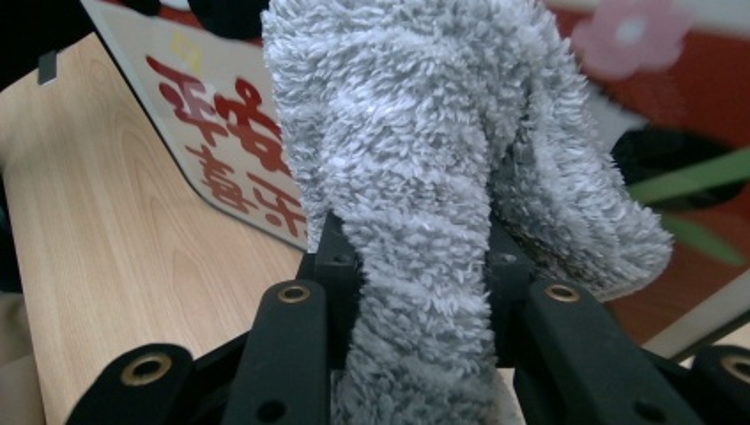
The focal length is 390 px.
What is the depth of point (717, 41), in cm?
8.1
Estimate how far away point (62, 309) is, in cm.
29.5
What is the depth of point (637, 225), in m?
0.085
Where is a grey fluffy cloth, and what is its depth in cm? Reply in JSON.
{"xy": [430, 87], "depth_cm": 7.4}
